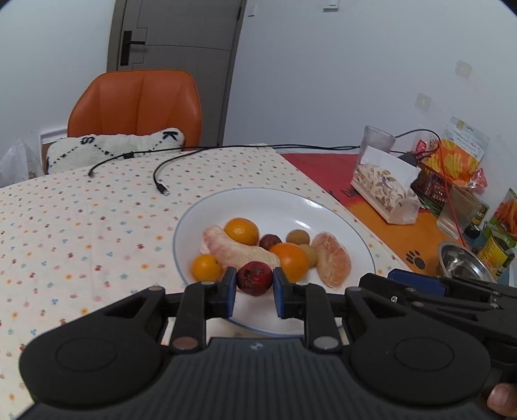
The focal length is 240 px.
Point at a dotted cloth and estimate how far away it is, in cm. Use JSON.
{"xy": [83, 242], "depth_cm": 22.7}
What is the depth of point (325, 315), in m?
0.076
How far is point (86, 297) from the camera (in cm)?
17.6
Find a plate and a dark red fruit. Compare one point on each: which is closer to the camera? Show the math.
Plate: pixel (279, 212), depth ~ 30.9 cm
Dark red fruit: pixel (254, 276), depth ~ 14.5 cm
Depths: 14.5 < 30.9
Answer: dark red fruit
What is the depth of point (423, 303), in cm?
10.6
